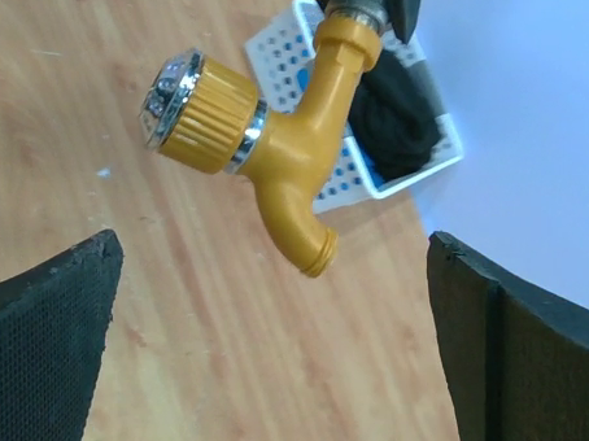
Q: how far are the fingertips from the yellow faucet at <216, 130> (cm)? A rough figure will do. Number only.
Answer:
5
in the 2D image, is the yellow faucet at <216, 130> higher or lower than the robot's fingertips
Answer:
higher
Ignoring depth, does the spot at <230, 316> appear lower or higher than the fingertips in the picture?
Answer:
lower
